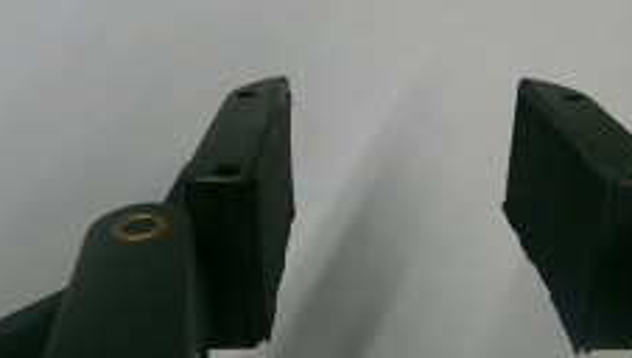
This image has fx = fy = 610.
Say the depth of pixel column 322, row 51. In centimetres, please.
16.2 centimetres.
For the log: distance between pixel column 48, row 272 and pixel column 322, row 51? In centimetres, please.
8.4 centimetres.
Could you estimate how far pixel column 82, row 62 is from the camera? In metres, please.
0.153 metres.
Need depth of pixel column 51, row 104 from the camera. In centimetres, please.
14.7 centimetres.
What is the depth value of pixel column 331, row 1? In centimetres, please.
16.9 centimetres.
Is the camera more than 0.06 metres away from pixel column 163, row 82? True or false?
True.
